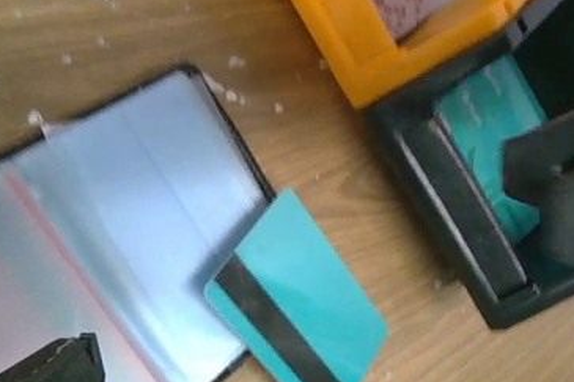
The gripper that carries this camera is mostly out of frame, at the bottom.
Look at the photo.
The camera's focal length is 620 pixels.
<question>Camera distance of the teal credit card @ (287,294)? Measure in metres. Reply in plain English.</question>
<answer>The teal credit card @ (287,294) sits 0.231 m from the camera.</answer>
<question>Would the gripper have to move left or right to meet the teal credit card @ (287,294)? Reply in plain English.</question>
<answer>Relative to the end effector, the teal credit card @ (287,294) falls on the left.</answer>
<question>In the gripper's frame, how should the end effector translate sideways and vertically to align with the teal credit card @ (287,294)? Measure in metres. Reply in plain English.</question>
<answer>The in-plane displacement from the gripper axis to the teal credit card @ (287,294) amounts to 0.020 m to the left and 0.076 m down.</answer>
